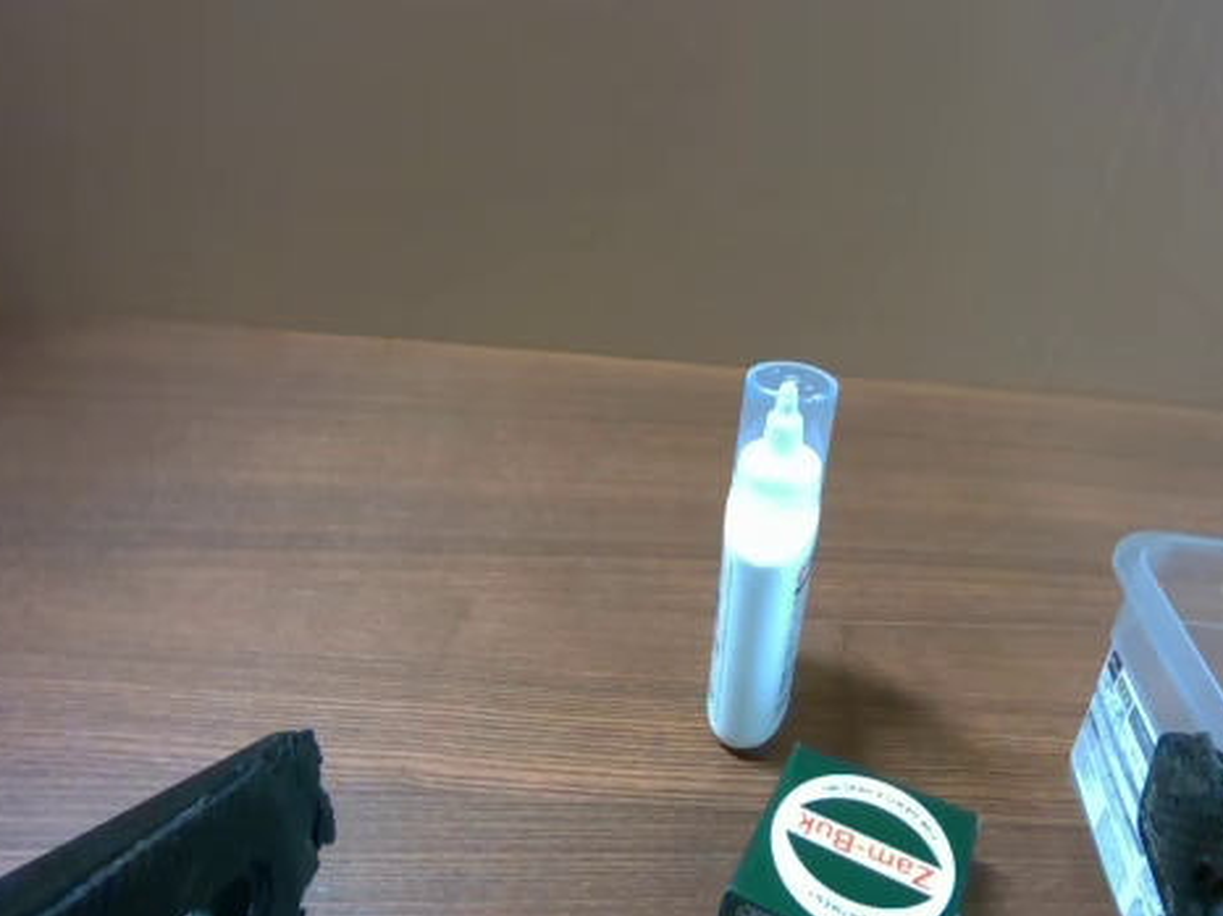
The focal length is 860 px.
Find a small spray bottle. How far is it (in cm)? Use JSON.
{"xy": [786, 418], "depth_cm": 27.1}
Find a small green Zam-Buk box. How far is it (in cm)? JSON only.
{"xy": [851, 877], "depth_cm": 25.0}
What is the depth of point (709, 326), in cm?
61.9
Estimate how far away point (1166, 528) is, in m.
0.494
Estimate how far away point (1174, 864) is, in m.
0.088
